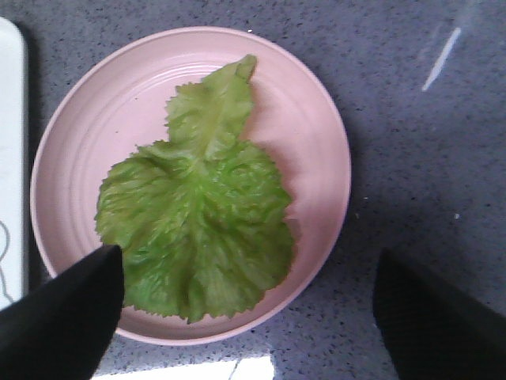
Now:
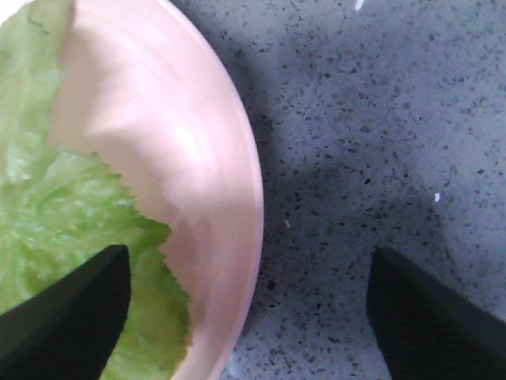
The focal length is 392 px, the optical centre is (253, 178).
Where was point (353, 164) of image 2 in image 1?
[406, 186]
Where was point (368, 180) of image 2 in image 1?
[414, 197]
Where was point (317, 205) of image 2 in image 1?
[377, 207]
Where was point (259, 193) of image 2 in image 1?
[347, 188]
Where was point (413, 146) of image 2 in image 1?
[446, 182]
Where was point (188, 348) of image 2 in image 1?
[288, 272]
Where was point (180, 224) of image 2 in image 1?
[293, 201]
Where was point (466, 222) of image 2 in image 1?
[474, 235]
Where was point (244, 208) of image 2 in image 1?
[336, 196]
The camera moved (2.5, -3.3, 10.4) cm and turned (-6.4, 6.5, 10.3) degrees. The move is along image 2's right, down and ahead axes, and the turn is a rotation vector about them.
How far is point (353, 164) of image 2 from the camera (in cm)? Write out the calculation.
Match in image 1: (406, 186)
Lens distortion: small
Without the rotation = (406, 186) rotated by (6.4, -6.5, -10.3) degrees = (353, 120)
Parallax in y = 120 - 164 = -44 px
Pixels from centre = 120 - 178 = -58 px
Depth = (focal length * move down - pixels from centre * move ahead) / parallax = (392 * (-3.3) - (-58) * 10.4) / (-44) = (-1293.6 - (-603.2)) / (-44) = -690.4 / (-44) = 15.7 cm
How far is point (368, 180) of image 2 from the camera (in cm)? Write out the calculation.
Match in image 1: (414, 197)
Lens distortion: small
Without the rotation = (414, 197) rotated by (6.4, -6.5, -10.3) degrees = (362, 129)
Parallax in y = 129 - 180 = -51 px
Pixels from centre = 129 - 178 = -49 px
Depth = (focal length * move down - pixels from centre * move ahead) / parallax = (392 * (-3.3) - (-49) * 10.4) / (-51) = (-1293.6 - (-509.6)) / (-51) = -784 / (-51) = 15.4 cm
